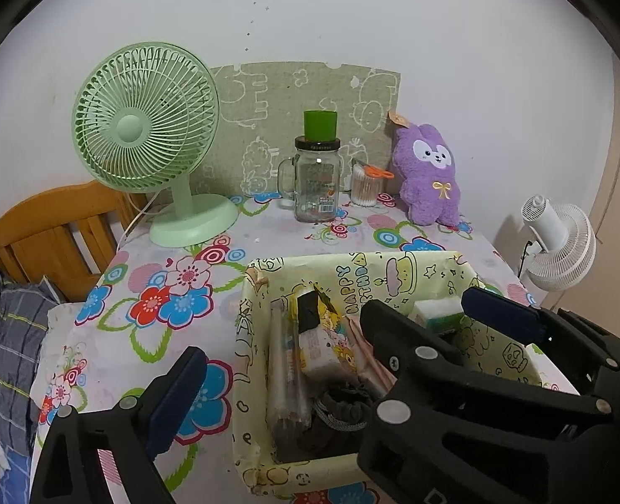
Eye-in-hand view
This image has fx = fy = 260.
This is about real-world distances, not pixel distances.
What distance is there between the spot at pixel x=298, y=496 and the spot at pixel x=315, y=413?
8.2 cm.
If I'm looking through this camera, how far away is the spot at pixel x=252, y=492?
7.2 cm.
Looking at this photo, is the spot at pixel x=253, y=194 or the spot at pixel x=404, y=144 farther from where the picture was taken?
The spot at pixel x=253, y=194.
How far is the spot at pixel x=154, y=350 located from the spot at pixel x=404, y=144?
52.5 cm.
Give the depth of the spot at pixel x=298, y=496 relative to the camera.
12.7 cm.
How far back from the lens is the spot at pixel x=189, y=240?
38.4 cm.
